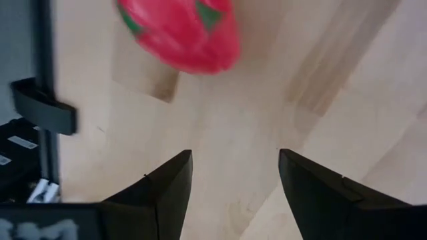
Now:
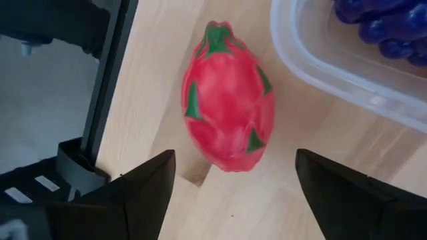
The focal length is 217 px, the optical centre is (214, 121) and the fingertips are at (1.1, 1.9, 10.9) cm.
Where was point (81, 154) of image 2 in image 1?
[38, 90]
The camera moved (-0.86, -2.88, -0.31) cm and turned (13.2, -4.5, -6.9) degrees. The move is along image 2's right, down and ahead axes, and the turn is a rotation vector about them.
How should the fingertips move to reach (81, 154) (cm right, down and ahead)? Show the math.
Same point in image 1: (38, 90)
Lens distortion: small
Without the rotation = (38, 90) rotated by (-13.2, 4.5, 6.9) degrees = (69, 122)
Disparity in y = 122 - 154 = -32 px
Pixels from centre = 122 - 121 = 1 px
Depth = (focal length · move down - pixels from centre · move ahead) / disparity = (217 · (-2.88) - 1 · (-0.31)) / (-32) = (-624.96 - (-0.31)) / (-32) = -624.65 / (-32) = 19.5 cm
Right of the camera ≈ -12.1 cm
Down from the camera ≈ 3.0 cm
From the fingertips = (right, down, depth) - fingertips = (-12.1, 3.0, 19.5) - (1.1, 1.9, 10.9) = (-13.2, 1.1, 8.6) cm
Between the fingers? no
